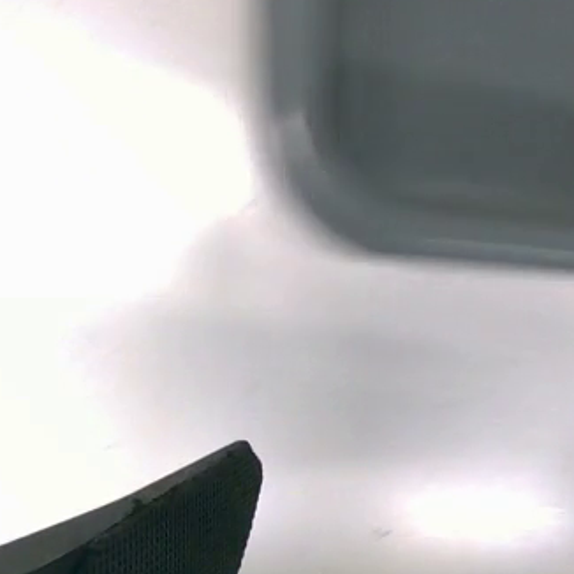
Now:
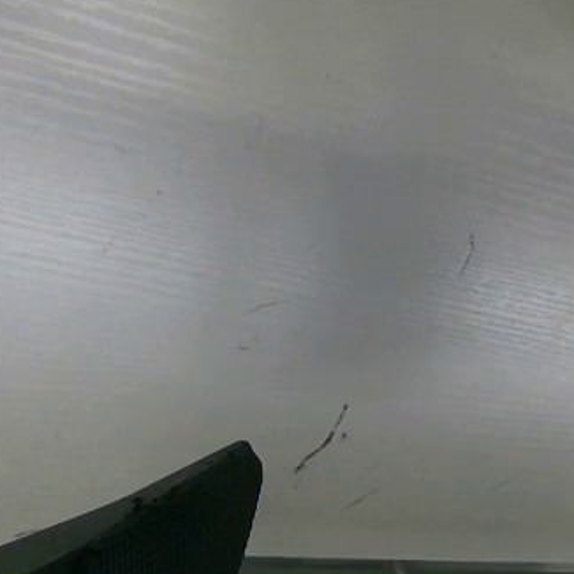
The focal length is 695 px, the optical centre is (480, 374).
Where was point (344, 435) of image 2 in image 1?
hidden
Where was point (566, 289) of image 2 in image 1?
[332, 412]
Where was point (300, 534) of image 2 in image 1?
out of view
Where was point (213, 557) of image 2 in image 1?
on the gripper
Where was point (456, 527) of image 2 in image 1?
out of view
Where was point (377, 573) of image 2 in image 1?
out of view
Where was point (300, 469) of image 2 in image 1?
out of view
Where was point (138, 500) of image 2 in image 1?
on the gripper
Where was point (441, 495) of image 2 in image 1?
out of view
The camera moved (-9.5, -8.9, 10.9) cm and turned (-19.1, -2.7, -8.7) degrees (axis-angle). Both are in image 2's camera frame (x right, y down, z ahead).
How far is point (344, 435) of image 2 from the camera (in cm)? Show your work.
Same point in image 1: hidden, so can't triangulate
Estimated depth ≈ 29.5 cm
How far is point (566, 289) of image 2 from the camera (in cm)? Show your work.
Same point in image 1: (332, 412)
Lens distortion: small
With the camera's turn undone = (332, 412) rotated by (19.1, 2.7, 8.7) degrees = (374, 155)
Parallax in x = 374 − 566 = -192 px
Pixels from centre = 374 − 480 = -106 px
Depth = (focal length × move right − pixels from centre × move ahead) ÷ parallax = (695 × (-9.5) − (-106) × 10.9) ÷ (-192) = (-6602.5 − (-1155.4)) ÷ (-192) = -5447.1 ÷ (-192) = 28.4 cm
